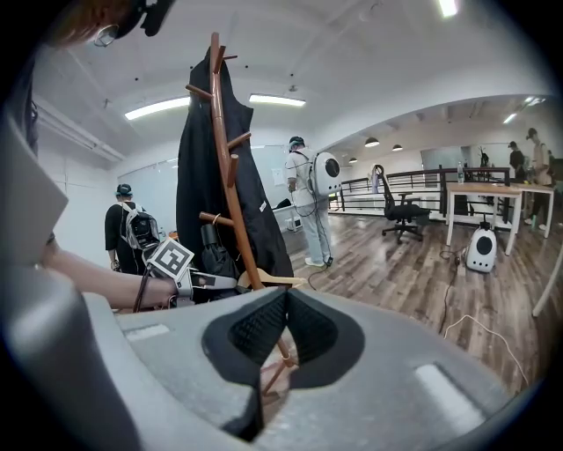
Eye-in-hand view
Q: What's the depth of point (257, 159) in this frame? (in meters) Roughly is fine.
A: About 3.41 meters.
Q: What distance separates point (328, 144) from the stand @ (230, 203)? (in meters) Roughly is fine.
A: My estimate is 4.38 meters.
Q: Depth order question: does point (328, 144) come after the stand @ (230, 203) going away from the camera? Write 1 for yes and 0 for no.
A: 1
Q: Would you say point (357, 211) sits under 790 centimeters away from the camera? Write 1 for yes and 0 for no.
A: 1
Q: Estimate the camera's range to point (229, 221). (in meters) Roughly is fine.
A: The camera is 0.35 meters from point (229, 221).
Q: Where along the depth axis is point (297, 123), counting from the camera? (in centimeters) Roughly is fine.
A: 369 centimeters.
